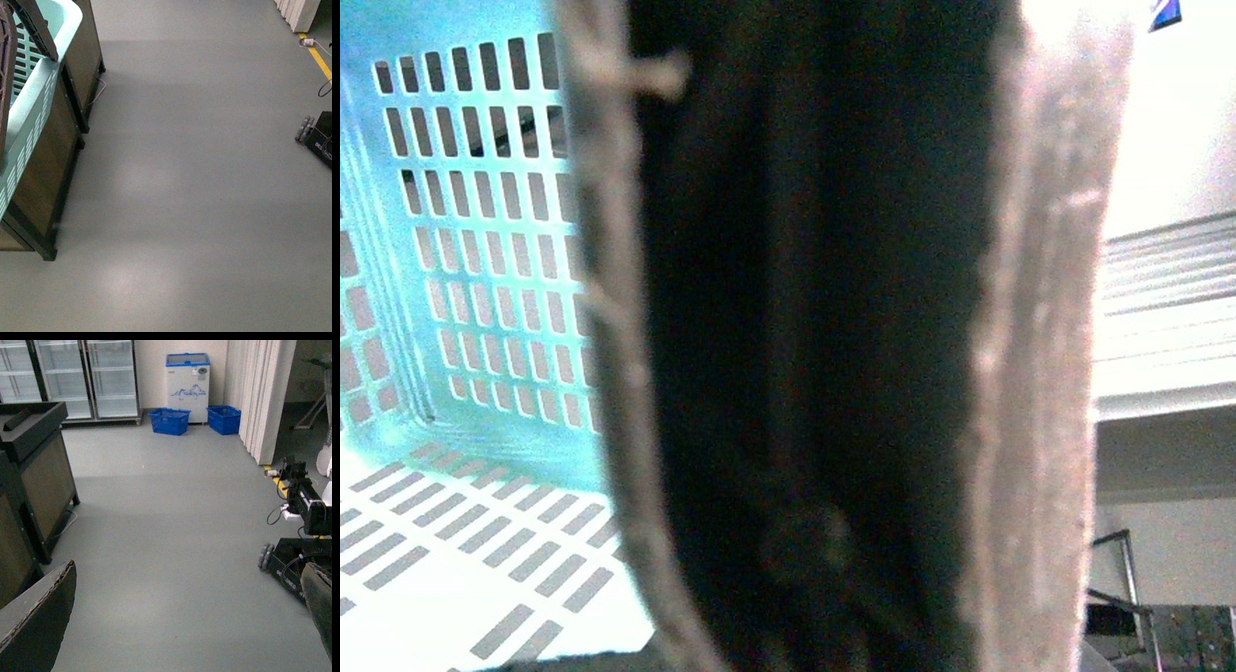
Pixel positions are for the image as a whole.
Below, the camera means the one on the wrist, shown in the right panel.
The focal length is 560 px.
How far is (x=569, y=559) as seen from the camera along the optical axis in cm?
24.2

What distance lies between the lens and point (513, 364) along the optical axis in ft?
0.972

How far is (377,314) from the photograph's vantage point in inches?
11.67

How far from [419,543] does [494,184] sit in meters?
0.170

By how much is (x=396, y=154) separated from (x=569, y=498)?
0.631ft

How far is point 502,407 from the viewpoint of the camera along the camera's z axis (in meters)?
0.305

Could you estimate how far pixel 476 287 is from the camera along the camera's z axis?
28.9 centimetres

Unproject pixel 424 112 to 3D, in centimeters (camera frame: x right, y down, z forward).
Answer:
(-17.3, -11.0, 26.3)

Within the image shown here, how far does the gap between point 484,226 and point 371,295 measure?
8.1 centimetres

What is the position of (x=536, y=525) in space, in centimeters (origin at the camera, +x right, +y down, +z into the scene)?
(-11.9, 8.6, 26.3)

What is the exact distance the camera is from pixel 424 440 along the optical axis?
312 millimetres

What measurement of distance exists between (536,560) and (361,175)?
21.1 cm

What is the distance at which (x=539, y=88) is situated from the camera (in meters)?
0.244

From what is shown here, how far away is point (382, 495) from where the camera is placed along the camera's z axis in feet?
0.916

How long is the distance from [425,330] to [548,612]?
17.7 cm

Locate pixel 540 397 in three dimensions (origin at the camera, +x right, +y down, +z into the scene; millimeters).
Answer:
(-132, 29, 297)

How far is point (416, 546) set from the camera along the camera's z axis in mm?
248

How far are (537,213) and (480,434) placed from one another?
0.430 ft
